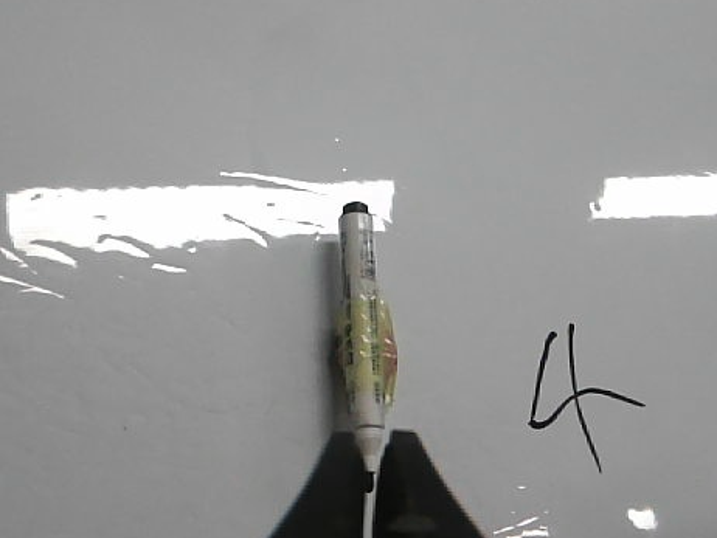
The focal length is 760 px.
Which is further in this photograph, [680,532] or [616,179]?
[616,179]

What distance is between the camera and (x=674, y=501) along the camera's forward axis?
0.38m

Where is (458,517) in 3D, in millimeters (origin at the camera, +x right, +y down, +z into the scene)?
(12, 29, 88)

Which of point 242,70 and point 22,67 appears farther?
point 242,70

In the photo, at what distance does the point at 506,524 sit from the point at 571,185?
197 millimetres

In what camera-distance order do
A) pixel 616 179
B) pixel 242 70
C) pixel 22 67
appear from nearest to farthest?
pixel 22 67 → pixel 242 70 → pixel 616 179

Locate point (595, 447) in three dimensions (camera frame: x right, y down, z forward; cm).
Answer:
(11.6, 8.8, 37.5)

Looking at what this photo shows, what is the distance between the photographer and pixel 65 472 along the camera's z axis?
11.11 inches

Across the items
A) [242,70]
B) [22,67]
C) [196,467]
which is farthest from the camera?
[242,70]

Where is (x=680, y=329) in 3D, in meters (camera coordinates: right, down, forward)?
(0.177, 0.033, 0.420)

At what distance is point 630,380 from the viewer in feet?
1.31

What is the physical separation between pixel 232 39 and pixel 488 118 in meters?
0.15

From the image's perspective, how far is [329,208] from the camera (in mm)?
375

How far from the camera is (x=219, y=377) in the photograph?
12.56 inches

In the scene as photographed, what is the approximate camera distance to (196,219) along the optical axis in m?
0.34

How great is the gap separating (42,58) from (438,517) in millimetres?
320

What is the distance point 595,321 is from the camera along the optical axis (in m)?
0.41

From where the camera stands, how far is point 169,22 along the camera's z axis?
0.38m

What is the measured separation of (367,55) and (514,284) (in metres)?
0.15

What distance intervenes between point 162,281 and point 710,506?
28.6 cm

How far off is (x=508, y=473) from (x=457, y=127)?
18.9cm

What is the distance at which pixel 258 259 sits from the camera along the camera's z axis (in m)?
0.35
